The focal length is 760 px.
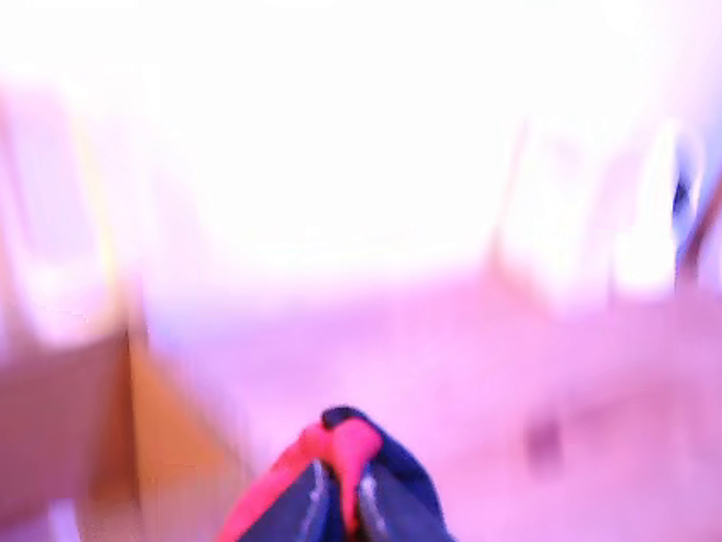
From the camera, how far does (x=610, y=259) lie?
2.259 feet

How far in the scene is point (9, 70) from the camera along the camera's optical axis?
326 millimetres

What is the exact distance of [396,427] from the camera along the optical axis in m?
0.497

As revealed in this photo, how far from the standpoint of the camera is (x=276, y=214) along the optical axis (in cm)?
59.1

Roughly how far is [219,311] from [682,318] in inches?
14.82

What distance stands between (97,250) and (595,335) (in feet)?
1.313

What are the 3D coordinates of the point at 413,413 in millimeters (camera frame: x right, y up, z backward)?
(35, -95, -510)

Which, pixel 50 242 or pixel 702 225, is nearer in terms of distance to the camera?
pixel 50 242

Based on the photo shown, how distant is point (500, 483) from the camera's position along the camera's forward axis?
18.45 inches

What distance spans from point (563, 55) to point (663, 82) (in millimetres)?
135

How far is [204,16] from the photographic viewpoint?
48.8cm

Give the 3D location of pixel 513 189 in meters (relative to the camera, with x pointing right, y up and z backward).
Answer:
(0.135, 0.072, -0.699)

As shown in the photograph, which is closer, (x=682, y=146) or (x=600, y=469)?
(x=600, y=469)

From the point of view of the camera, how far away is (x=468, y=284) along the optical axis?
0.653m

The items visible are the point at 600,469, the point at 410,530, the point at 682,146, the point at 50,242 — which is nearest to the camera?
the point at 410,530

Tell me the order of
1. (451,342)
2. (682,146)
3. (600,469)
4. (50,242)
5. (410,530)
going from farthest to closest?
(682,146)
(451,342)
(600,469)
(50,242)
(410,530)

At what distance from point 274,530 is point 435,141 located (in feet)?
1.844

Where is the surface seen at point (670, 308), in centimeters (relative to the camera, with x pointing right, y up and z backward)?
(25.7, -3.2, -65.9)

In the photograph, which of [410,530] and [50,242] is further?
[50,242]

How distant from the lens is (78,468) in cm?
32.2

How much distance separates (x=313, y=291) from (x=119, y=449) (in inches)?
11.79

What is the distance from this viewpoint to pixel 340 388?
521mm

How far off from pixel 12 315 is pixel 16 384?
95 millimetres
